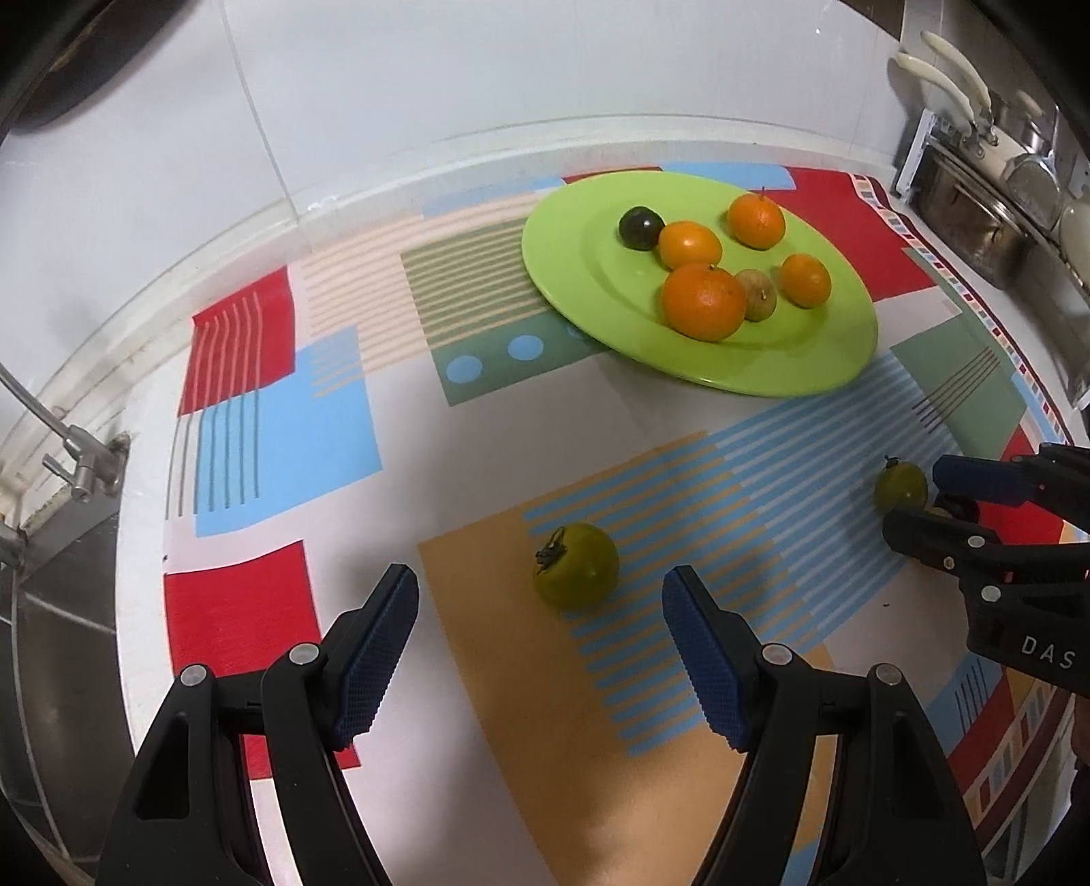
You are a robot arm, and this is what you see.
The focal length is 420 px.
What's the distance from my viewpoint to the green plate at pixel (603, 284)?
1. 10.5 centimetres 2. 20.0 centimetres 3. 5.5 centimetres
2
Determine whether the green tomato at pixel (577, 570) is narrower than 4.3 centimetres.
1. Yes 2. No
1
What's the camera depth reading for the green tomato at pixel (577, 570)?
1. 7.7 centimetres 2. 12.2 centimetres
2
